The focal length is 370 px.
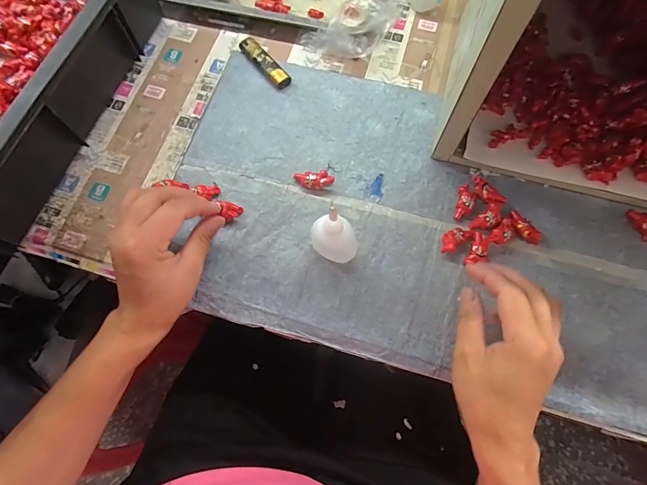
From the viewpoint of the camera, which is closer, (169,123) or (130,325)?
(130,325)

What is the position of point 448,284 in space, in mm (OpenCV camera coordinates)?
(121, 40, 356)

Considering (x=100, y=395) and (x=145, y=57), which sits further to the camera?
(x=145, y=57)

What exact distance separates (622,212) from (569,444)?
0.826 m

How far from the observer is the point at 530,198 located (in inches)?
15.12

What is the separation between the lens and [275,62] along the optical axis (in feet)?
1.415

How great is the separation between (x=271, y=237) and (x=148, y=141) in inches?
7.10

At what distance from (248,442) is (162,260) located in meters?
0.243

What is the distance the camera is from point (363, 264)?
0.361 meters

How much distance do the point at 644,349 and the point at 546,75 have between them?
11.47 inches

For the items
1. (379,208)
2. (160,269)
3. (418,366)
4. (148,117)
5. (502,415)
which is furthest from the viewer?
(148,117)

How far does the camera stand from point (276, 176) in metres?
0.393

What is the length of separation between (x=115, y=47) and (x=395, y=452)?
53.6cm

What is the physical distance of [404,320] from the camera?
34.4cm

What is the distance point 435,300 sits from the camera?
35.1 centimetres

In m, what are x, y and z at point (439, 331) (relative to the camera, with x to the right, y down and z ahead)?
(0.107, 0.082, 0.340)

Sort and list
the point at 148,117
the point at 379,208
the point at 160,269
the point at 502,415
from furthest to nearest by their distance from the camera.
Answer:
the point at 148,117 > the point at 379,208 > the point at 160,269 > the point at 502,415

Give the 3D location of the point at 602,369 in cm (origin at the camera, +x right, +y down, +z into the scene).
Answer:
(24.7, 11.3, 32.8)

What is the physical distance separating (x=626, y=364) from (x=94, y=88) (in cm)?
57.9

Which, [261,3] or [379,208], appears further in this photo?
[261,3]

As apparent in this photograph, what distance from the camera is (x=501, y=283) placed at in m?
0.278

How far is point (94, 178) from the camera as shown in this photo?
0.395m

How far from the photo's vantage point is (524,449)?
25.5cm
